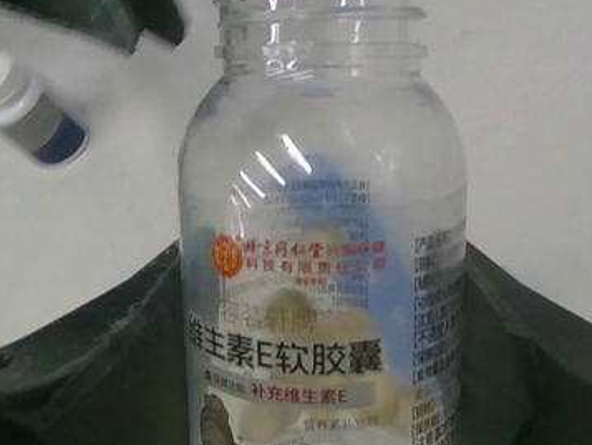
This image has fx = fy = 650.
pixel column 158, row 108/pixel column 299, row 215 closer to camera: pixel column 299, row 215
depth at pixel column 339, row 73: 10 centimeters
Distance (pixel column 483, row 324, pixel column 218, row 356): 4 centimeters
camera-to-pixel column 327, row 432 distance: 10 centimeters
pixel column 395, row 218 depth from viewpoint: 10 centimeters
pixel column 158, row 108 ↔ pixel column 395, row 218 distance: 43 centimeters
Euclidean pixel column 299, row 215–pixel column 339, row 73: 2 centimeters
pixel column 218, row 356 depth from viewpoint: 10 centimeters
